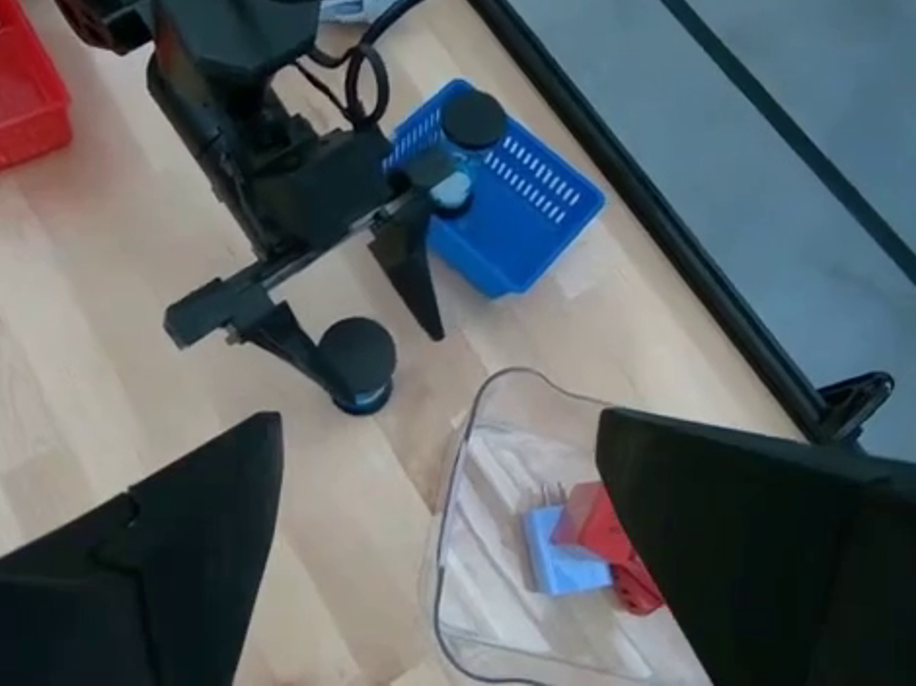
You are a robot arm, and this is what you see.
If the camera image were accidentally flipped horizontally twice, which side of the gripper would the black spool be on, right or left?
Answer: Right.
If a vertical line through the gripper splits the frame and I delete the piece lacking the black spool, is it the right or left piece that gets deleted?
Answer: Left.
